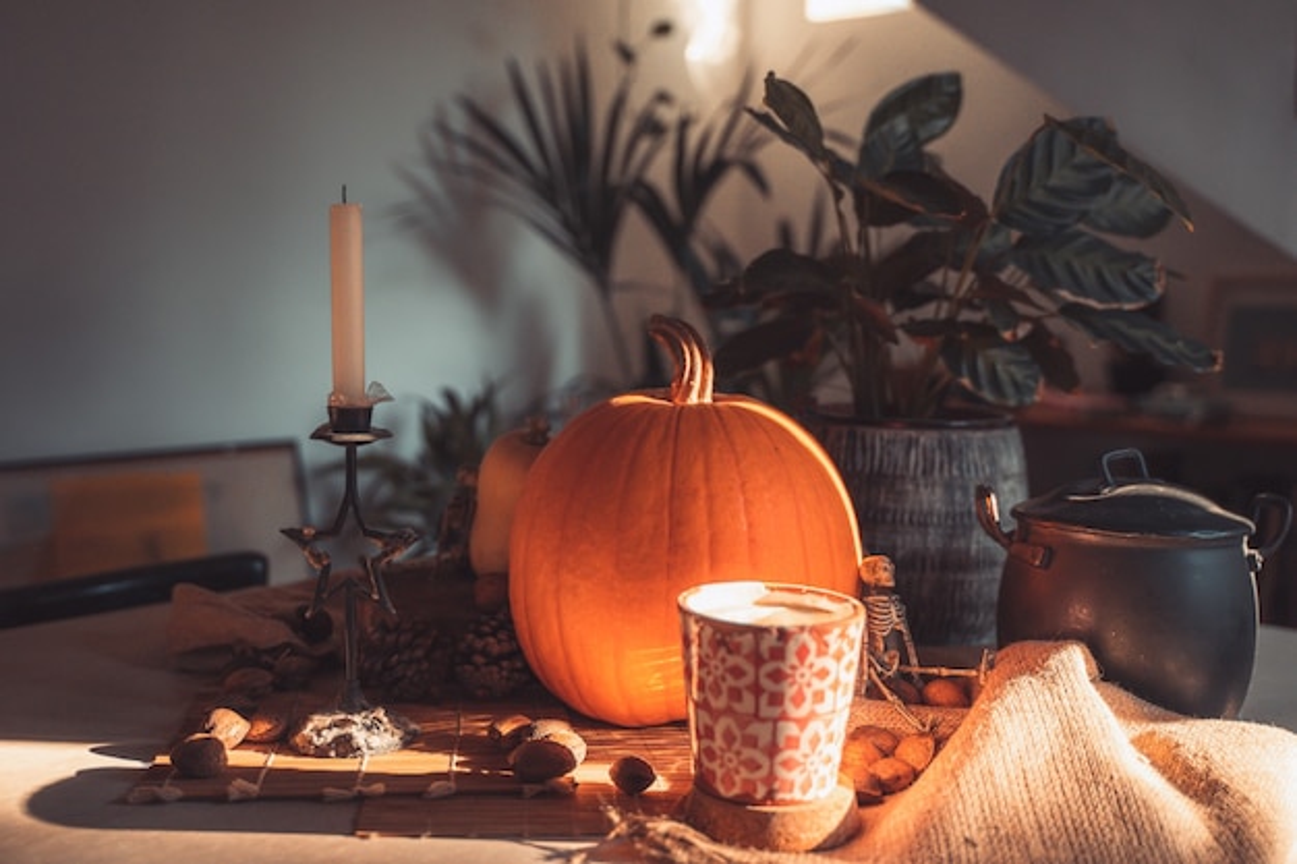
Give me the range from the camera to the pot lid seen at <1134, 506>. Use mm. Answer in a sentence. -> Seen from the camera, the pot lid seen at <1134, 506> lies at a depth of 1112 mm.
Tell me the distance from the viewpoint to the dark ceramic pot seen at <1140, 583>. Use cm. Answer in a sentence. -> From where the picture was taken, the dark ceramic pot seen at <1140, 583> is about 110.1 cm away.
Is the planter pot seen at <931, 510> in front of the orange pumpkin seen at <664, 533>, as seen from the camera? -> no
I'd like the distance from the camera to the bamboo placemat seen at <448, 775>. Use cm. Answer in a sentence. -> The range from the camera to the bamboo placemat seen at <448, 775> is 105.9 cm.
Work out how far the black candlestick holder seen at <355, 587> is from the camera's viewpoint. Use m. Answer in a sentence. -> Seen from the camera, the black candlestick holder seen at <355, 587> lies at a depth of 1.101 m.
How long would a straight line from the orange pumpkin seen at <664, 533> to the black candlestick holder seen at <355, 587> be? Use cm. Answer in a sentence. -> distance from the orange pumpkin seen at <664, 533> to the black candlestick holder seen at <355, 587> is roughly 18.2 cm
